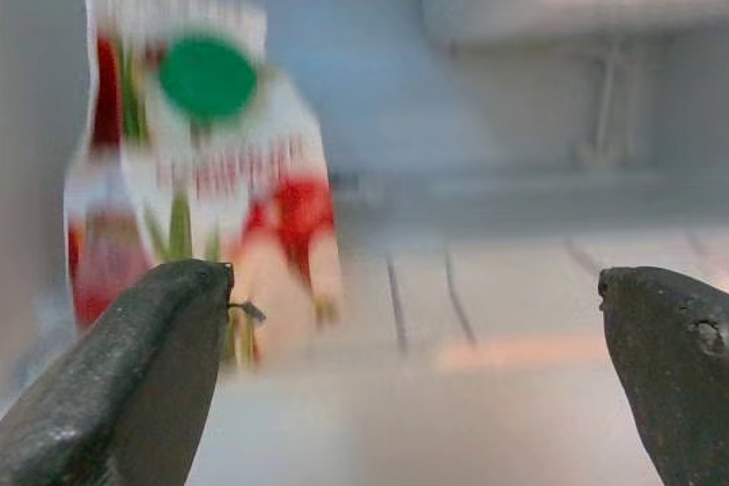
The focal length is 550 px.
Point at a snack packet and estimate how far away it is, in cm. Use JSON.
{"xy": [200, 157], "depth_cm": 16.4}
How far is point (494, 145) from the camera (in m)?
0.385
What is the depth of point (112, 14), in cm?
14.8
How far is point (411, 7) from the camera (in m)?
0.358
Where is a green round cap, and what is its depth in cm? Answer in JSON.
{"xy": [208, 79], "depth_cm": 16.5}
